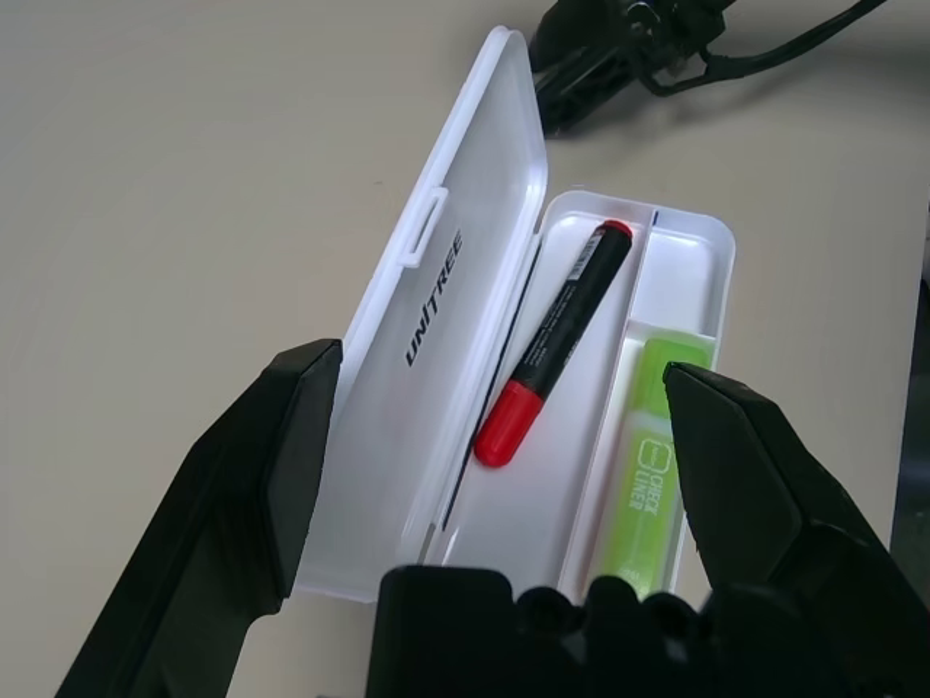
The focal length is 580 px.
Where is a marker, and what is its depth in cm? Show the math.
Pixel: (538, 371)
Edges: (537, 334), (570, 353)
Span in pixels = sqrt((570 - 537)**2 + (353 - 334)**2) = 38 px
Physical span ~ 1.6 cm
Depth = focal length * physical span / span in pixels = 580 * 1.6 / 38 = 24.4 cm
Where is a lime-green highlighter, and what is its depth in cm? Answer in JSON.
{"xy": [641, 516], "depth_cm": 20.7}
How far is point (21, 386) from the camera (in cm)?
27.4
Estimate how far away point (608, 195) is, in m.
0.287
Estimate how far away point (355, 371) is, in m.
0.144
